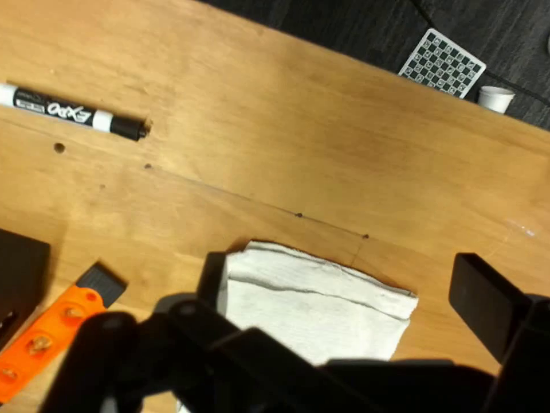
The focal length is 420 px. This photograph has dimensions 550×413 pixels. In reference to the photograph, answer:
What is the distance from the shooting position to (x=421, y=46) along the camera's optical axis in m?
1.25

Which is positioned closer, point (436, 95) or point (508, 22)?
point (436, 95)

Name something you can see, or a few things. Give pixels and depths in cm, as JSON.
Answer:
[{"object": "black-and-white checkered board", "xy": [443, 63], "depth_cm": 127.4}, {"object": "small white cup", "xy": [495, 99], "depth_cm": 127.8}]

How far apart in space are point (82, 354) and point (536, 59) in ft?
5.06

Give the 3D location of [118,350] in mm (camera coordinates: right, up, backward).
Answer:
(-36, -33, -95)

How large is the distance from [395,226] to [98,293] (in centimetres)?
29.2

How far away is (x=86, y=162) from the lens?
1.214ft

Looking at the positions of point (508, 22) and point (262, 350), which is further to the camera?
point (508, 22)

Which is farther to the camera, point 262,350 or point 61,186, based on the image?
point 61,186

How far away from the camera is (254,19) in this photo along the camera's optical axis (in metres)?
1.20

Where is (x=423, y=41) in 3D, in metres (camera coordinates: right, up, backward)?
(0.434, 0.484, -1.249)

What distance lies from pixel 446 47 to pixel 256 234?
1119 millimetres

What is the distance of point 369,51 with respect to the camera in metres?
1.26

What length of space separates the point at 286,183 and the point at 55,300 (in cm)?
26.5

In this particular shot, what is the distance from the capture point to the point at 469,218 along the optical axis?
1.308ft

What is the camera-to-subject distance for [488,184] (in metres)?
0.39

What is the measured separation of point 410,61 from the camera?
4.162 ft

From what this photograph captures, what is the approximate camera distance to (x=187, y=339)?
0.10 meters
